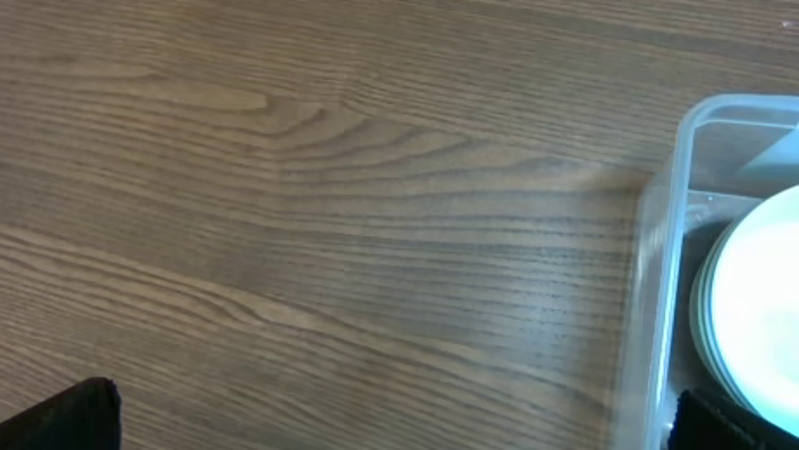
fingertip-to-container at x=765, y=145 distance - 23 cm.
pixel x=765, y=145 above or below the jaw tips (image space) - Above.
